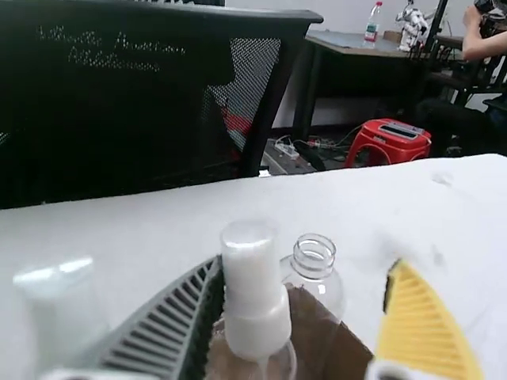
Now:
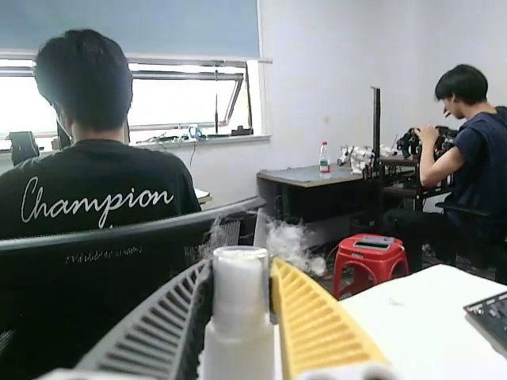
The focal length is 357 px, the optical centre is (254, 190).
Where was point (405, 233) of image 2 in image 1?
[436, 127]
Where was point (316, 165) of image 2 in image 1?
[359, 34]
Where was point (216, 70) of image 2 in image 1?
out of view
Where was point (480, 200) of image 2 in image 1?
out of view
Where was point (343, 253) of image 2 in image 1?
[365, 134]
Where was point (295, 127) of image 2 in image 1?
out of view
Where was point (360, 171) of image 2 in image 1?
[408, 48]
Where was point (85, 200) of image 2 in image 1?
out of view
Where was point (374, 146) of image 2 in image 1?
[434, 20]
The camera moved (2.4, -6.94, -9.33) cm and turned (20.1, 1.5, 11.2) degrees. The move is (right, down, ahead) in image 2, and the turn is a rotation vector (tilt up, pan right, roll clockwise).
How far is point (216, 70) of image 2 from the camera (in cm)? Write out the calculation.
Same point in image 1: out of view, so can't triangulate
Depth ~ 212.3 cm
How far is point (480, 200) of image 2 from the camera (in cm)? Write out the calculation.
Same point in image 1: out of view, so can't triangulate
Depth ~ 146.3 cm
